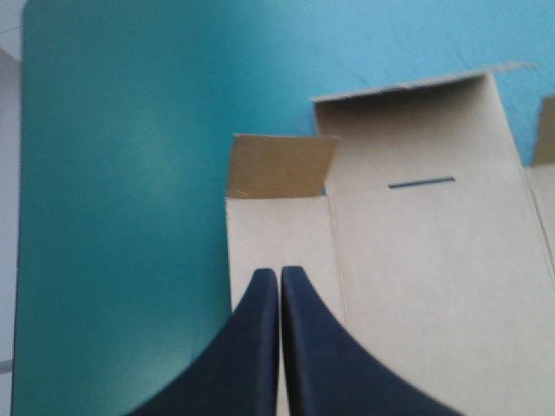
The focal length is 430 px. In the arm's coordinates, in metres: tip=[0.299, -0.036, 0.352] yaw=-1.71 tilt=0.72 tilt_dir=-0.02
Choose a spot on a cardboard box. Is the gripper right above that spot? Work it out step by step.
Cardboard box: pixel (422, 244)
Spot straight below the gripper: (311, 327)
Gap right in the picture ≈ 0.095 m
Gap up in the picture ≈ 0.063 m
Picture right, in the arm's axes = (cos(yaw), sin(yaw)) = (cos(-1.71), sin(-1.71)) = (-0.139, -0.990)
Picture up, in the arm's axes = (-sin(yaw), cos(yaw)) = (0.990, -0.139)
Move = gap right × picture right + gap up × picture up = 0.095 × (-0.139, -0.990) + 0.063 × (0.990, -0.139) = (0.049, -0.103) m
Target = tip + move = (0.299, -0.036) + (0.049, -0.103) = (0.348, -0.139) m
Distance to move = √(0.049² + (-0.103)²) = 0.114 m
Lined up (within 0.02 m)? 0.114 ≥ 0.02, so no
